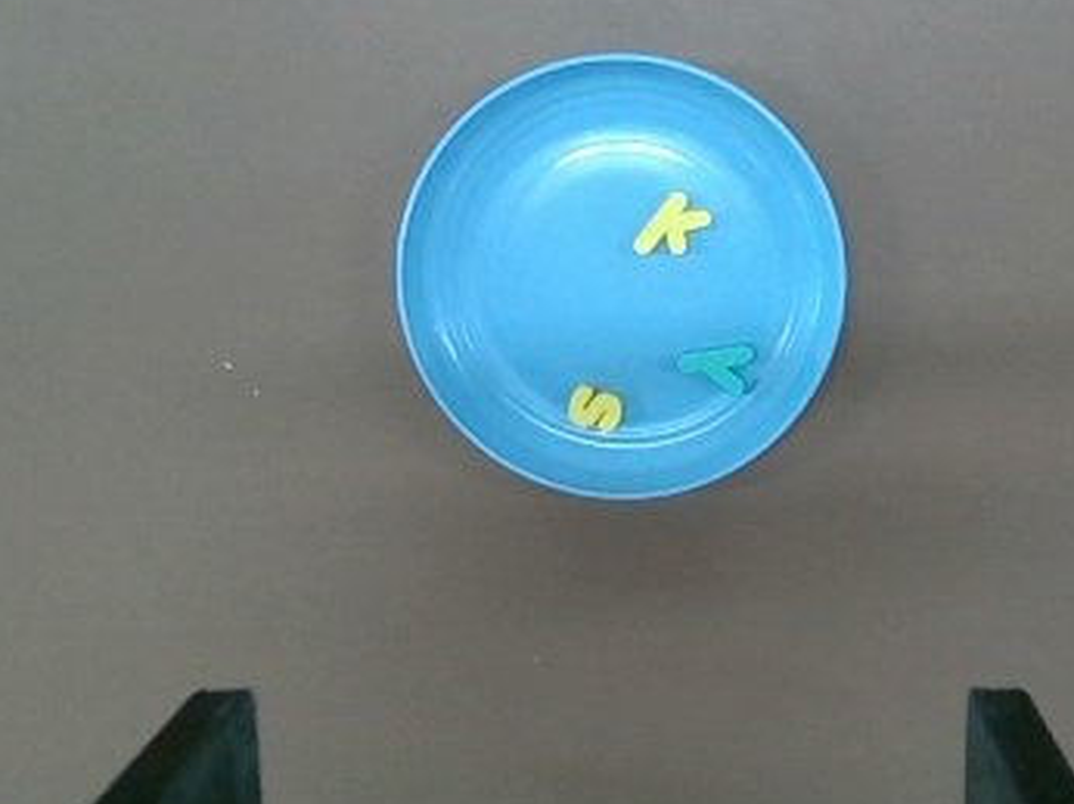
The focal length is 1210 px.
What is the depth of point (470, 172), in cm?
53.3
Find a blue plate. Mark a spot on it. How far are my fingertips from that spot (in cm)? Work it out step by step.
Where the fingertips would meet: pixel (617, 716), depth ≈ 16.4 cm
Blue plate: pixel (625, 265), depth ≈ 54.5 cm
Ahead = object depth - fingertip depth = 54.5 - 16.4 = 38.1 cm
Right of the fingertips ≈ -2.0 cm
Down from the fingertips ≈ -6.1 cm
Total distance = √(ahead² + right² + down²) = √(38.1² + (-2.0)² + (-6.1)²) = 38.6 cm
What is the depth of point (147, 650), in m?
0.582
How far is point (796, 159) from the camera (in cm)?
51.9
